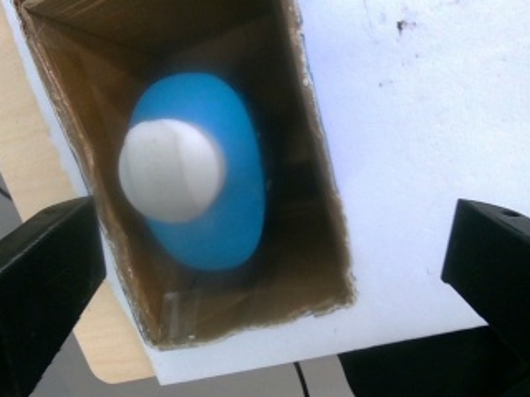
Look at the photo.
Prompt: how far away is the white cap near <171, 169> from the camera in this shot
[A] 148 millimetres
[B] 105 millimetres
Response: [B]

Prompt: teleop here, will the white cap near <171, 169> fit between the pads at 10 millimetres open?
[A] Yes
[B] No
Response: [B]

